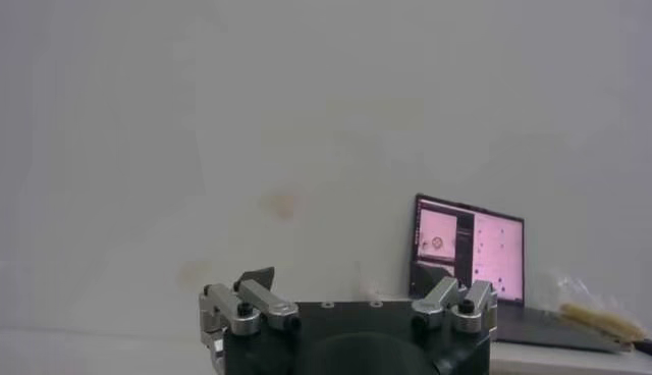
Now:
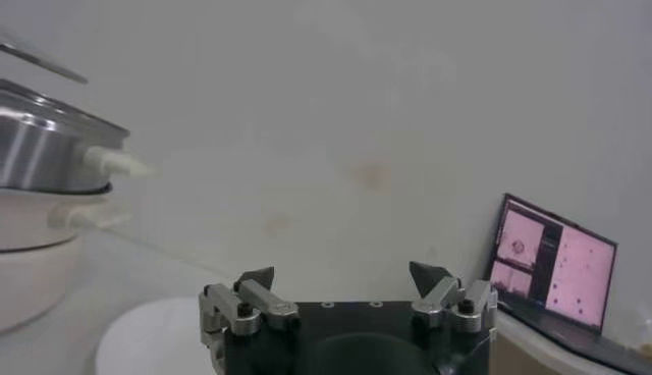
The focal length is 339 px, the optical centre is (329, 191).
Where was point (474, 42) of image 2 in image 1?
[356, 58]
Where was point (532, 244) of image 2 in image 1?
[449, 236]
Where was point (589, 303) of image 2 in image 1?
[509, 279]
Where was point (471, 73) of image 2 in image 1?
[359, 88]
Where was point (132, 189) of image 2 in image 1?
[14, 273]
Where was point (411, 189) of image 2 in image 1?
[323, 209]
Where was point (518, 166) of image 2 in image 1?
[421, 167]
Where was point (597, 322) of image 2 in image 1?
[519, 295]
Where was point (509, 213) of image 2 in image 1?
[423, 212]
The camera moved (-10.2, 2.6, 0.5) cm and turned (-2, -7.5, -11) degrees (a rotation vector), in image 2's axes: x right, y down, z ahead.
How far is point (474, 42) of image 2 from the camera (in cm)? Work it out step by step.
Match in image 1: (356, 58)
Lens distortion: small
Corrected for the turn = (356, 58) rotated by (2, 7.5, 11) degrees = (429, 53)
Parallax in x = 429 - 474 = -45 px
Pixels from centre = 429 - 329 = 100 px
Depth = (focal length * move right - pixels from centre * move ahead) / parallax = (339 * (-10.2) - 100 * 0.5) / (-45) = (-3457.8 - 50) / (-45) = -3507.8 / (-45) = 78.0 cm
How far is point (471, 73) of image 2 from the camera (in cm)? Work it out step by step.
Match in image 1: (359, 88)
Lens distortion: small
Corrected for the turn = (359, 88) rotated by (2, 7.5, 11) degrees = (426, 85)
Parallax in x = 426 - 471 = -45 px
Pixels from centre = 426 - 329 = 97 px
Depth = (focal length * move right - pixels from centre * move ahead) / parallax = (339 * (-10.2) - 97 * 0.5) / (-45) = (-3457.8 - 48.5) / (-45) = -3506.3 / (-45) = 77.9 cm
